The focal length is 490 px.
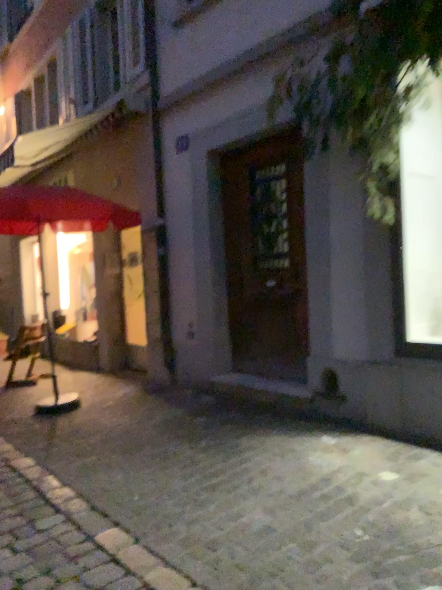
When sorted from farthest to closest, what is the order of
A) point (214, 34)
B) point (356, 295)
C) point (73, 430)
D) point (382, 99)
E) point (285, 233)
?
point (214, 34)
point (285, 233)
point (73, 430)
point (356, 295)
point (382, 99)

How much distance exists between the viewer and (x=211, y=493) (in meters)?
2.75

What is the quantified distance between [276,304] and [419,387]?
1.58m

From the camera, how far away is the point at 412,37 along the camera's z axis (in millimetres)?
2893

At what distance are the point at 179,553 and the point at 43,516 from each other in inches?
35.4

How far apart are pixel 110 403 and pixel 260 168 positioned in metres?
2.63

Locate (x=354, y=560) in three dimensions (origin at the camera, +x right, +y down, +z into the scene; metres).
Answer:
(0.57, 1.14, 2.08)

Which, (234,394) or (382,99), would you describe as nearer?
(382,99)

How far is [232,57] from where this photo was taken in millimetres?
4363

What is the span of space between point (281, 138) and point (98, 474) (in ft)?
10.2

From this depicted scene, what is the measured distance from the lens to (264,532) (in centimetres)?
234

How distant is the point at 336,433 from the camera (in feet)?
11.4

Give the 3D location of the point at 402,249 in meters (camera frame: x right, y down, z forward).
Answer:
(1.32, -0.29, 3.58)

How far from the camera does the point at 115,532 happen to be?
245 centimetres

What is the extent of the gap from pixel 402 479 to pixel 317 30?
10.3ft

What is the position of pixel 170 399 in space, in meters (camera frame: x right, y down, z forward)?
(-0.47, 1.04, 4.67)

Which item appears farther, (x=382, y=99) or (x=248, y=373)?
(x=248, y=373)

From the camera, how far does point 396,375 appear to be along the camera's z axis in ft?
11.2

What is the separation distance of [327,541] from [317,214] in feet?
7.76

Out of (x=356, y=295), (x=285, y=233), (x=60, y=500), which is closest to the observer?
(x=60, y=500)

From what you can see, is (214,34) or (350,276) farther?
(214,34)

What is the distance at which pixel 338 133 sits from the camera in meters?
3.62

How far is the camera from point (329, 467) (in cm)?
293
